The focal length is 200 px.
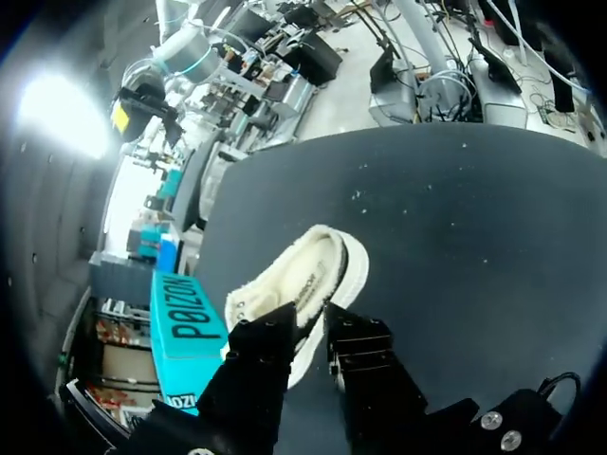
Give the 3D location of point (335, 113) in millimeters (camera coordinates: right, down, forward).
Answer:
(194, -1033, 1471)

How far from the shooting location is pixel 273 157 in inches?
15.78

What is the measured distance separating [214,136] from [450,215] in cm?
135.5

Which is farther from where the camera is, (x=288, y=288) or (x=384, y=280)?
(x=288, y=288)

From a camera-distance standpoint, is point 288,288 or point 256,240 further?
point 256,240

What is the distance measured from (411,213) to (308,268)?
0.403 ft

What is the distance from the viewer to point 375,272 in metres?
0.20

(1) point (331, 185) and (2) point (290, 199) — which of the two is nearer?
(1) point (331, 185)

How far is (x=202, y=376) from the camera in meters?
0.26

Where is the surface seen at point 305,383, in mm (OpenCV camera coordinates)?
(-9, 199, 214)

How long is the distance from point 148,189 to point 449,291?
5638 mm

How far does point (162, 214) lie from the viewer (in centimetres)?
438.2

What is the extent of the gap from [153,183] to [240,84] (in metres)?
3.91

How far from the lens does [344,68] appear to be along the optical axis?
61.78 inches

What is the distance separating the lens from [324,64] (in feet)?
4.93

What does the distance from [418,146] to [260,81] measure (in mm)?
2480

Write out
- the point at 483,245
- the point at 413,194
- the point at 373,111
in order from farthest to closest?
1. the point at 373,111
2. the point at 413,194
3. the point at 483,245

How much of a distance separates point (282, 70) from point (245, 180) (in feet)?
7.48

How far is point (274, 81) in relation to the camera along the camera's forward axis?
1.52m

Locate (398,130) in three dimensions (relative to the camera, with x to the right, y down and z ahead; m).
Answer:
(0.107, -0.130, 0.208)

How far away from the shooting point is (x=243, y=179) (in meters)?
0.48

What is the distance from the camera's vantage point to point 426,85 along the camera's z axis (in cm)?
56.4

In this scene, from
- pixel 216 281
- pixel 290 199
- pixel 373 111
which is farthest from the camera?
pixel 373 111
